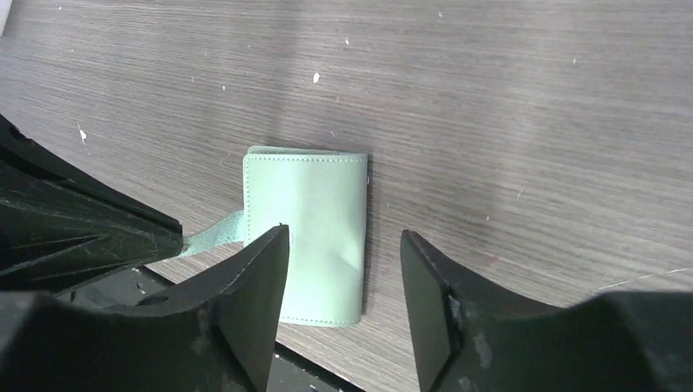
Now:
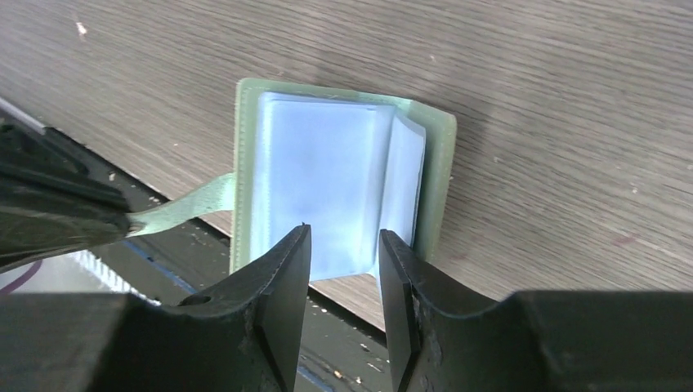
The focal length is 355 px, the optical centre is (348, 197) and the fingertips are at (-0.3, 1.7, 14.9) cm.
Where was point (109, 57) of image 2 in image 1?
[103, 154]
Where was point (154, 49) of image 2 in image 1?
[137, 145]
